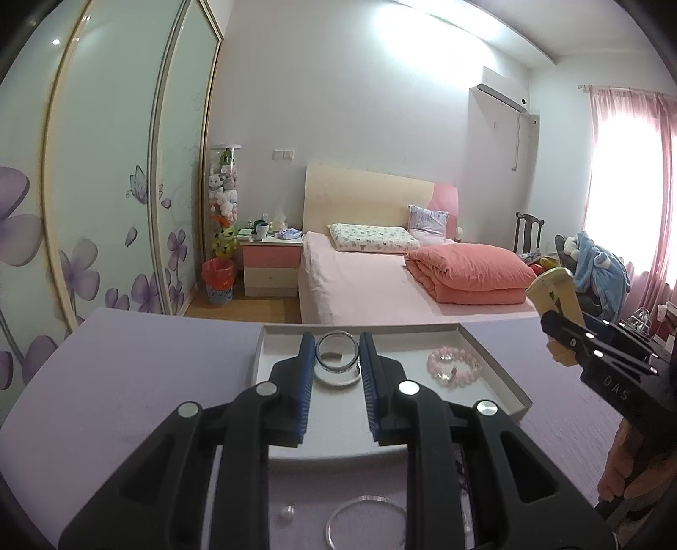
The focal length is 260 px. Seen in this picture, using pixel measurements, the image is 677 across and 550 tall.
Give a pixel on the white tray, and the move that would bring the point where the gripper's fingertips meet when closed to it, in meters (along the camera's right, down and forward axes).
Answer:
(499, 374), offset (0.232, 0.105, 0.171)

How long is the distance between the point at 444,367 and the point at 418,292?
1.037 m

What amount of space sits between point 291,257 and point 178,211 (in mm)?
912

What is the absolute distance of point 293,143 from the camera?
195.4 cm

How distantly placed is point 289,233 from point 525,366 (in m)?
1.883

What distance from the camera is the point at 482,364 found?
0.338 metres

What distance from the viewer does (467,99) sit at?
2004mm

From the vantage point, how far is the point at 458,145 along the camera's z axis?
2194mm

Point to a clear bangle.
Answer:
(363, 520)

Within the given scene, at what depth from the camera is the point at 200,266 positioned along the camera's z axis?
2051mm

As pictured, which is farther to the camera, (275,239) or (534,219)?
(534,219)

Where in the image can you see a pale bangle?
(339, 382)

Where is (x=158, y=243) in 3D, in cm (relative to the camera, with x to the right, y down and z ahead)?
(-101.8, -18.5, 121.3)

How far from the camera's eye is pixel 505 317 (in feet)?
3.804

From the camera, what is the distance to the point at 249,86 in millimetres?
1678

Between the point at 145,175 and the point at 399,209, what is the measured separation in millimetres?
1993

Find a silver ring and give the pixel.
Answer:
[337, 343]

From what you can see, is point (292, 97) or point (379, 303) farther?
point (292, 97)

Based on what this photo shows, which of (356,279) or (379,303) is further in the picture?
(356,279)

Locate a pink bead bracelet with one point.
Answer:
(455,363)

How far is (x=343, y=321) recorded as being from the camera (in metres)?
1.043

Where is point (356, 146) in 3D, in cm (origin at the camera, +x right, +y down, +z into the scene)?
(16.3, -113.0, 205.6)
